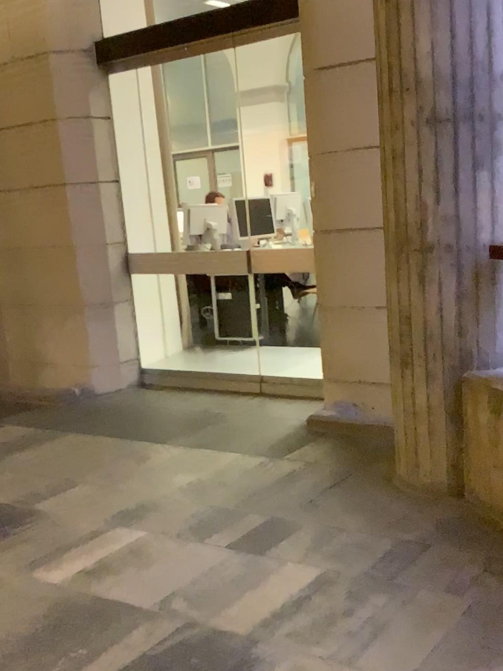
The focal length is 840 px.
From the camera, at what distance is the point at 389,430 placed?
157 inches

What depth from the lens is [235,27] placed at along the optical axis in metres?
4.80

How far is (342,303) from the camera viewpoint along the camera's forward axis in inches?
176

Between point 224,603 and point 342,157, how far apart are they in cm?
250

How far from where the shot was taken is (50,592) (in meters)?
2.64

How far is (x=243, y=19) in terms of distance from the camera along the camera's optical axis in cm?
477

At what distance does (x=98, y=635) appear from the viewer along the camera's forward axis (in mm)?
2334

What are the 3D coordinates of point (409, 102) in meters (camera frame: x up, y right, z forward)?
(0.81, 0.55, 2.96)

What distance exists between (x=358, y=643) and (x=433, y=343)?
4.02 feet

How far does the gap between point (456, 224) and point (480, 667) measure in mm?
1523

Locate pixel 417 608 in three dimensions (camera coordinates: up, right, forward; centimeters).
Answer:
(-76, 47, 232)

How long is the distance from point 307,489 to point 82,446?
1.45 meters

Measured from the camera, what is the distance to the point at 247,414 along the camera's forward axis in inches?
185

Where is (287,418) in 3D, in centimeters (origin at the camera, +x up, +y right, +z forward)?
(-45, 19, 453)

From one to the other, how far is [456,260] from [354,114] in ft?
4.68

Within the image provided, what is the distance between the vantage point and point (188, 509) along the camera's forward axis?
328cm

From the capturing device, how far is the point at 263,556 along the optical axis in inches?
109
